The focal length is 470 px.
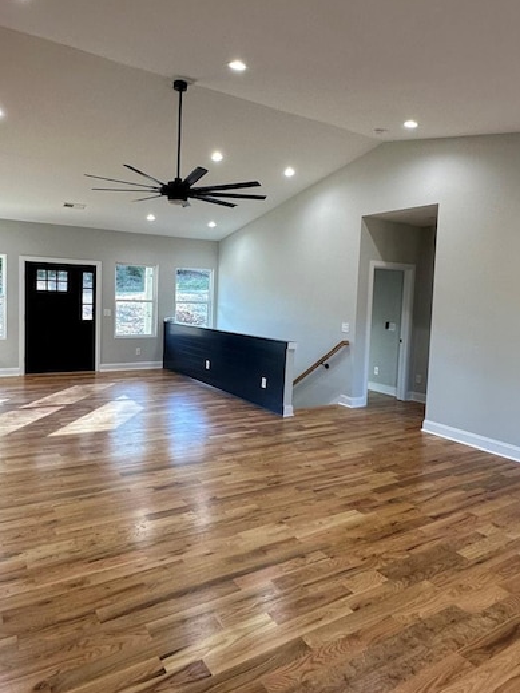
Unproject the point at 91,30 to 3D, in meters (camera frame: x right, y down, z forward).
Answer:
(-1.17, -2.20, 3.14)

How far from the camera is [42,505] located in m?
3.29

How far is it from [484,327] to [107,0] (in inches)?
174

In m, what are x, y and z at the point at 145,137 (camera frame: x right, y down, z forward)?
(-1.34, -2.43, 5.33)

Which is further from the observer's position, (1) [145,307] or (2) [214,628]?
(1) [145,307]

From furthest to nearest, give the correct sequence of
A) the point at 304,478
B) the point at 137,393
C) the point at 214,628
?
1. the point at 137,393
2. the point at 304,478
3. the point at 214,628

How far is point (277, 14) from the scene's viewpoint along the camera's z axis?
277 cm

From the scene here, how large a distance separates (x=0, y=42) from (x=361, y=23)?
9.30 ft

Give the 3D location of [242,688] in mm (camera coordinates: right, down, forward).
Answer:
(-75, 1318, 1890)

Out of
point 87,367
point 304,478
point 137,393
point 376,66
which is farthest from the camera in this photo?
point 87,367

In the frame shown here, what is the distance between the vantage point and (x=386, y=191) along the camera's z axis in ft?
20.1

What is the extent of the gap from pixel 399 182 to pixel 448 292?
5.26 feet

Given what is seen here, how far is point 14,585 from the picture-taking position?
241 cm

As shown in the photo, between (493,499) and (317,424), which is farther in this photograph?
(317,424)

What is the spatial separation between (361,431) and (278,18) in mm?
4156

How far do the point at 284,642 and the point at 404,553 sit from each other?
1116 mm

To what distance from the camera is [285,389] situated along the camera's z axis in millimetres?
5926

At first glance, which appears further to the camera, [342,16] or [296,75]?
[296,75]

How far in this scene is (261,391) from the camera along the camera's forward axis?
6.38m

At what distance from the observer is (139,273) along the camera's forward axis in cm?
913

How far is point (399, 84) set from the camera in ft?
12.3

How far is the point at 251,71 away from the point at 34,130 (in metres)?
2.72

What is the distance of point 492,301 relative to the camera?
4989 millimetres
